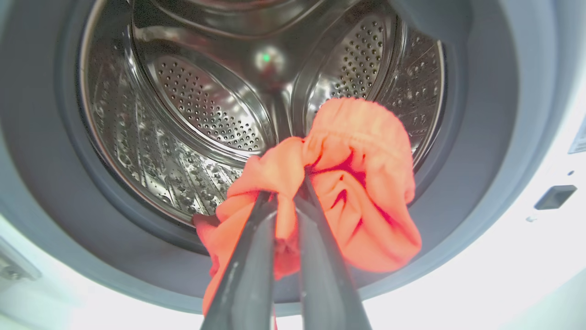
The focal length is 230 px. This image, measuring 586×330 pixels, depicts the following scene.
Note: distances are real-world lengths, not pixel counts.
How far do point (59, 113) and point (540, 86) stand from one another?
251 mm

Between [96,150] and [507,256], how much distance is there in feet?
1.156

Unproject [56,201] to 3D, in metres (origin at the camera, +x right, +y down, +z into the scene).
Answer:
(-0.151, 0.028, 0.139)

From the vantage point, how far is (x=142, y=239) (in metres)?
0.207

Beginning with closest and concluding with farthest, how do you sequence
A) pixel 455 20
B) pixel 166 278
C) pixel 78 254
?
pixel 455 20 → pixel 78 254 → pixel 166 278

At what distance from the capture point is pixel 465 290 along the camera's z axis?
0.718 feet

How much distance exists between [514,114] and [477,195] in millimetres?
68

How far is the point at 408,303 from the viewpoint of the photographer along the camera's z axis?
232mm

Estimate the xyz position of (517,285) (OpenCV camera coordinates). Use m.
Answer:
(0.213, 0.120, 0.198)

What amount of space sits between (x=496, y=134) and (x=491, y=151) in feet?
0.044

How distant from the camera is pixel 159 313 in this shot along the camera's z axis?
23.2 centimetres

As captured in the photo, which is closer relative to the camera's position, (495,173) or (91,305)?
(495,173)

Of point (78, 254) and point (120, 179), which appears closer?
point (78, 254)

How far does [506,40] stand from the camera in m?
0.098

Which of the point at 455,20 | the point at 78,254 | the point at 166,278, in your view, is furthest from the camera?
the point at 166,278

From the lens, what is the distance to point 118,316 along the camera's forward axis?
0.751ft

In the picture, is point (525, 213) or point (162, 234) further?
point (162, 234)

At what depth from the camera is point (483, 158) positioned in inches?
6.09

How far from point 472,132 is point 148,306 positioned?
1.097 feet

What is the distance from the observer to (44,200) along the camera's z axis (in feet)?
0.440

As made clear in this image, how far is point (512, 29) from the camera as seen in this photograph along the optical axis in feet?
0.298

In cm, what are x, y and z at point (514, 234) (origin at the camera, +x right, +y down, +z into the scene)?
(17.7, 6.0, 17.0)

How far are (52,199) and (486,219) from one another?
0.297m
